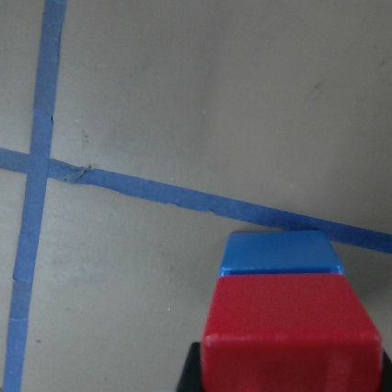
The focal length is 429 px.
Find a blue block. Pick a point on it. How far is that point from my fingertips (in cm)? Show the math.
Where the fingertips would meet: pixel (283, 364), depth ≈ 16.0 cm
Blue block: pixel (279, 253), depth ≈ 18.0 cm
Forward = object depth - fingertip depth = 18.0 - 16.0 = 2.0 cm
Right of the fingertips ≈ 0.0 cm
Down from the fingertips ≈ -3.9 cm
Distance = sqrt(forward^2 + right^2 + down^2) = sqrt(2.0^2 + 0.0^2 + (-3.9)^2) = 4.4 cm
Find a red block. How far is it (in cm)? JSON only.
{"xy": [291, 342], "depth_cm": 12.4}
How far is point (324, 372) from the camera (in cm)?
12.5
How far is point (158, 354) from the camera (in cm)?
23.0
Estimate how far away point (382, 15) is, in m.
0.19
